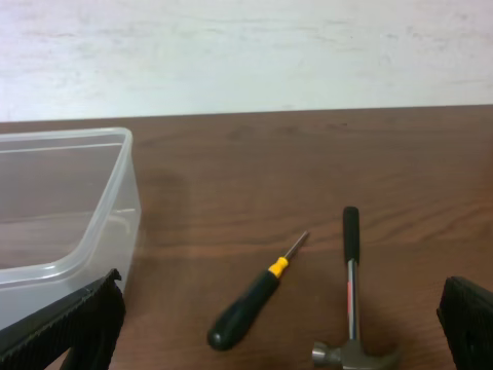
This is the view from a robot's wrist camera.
Operator: Which side of the gripper, right or left, faces away from the hammer at (346, 355) in the camera image?
Robot: Left
Operator: To put the container at (47, 200) dead centre, is aiming the camera a bit more to the left the correct fix?
Robot: Yes
Operator: To get the hammer at (346, 355) centred in the shot as soon as possible, should the camera turn left or right?
Robot: Right
